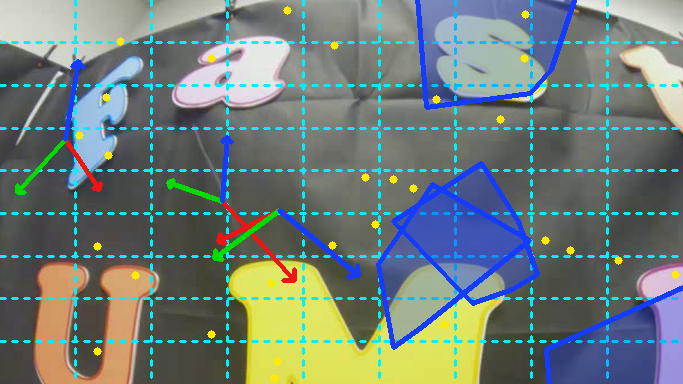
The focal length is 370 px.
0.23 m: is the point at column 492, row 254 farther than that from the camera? Yes
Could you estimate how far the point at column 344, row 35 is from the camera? 0.645 m
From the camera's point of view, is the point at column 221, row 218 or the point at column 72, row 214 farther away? The point at column 72, row 214
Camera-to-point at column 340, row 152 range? 0.524 m
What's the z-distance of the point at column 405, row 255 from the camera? 0.439 m
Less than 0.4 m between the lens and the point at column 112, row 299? No
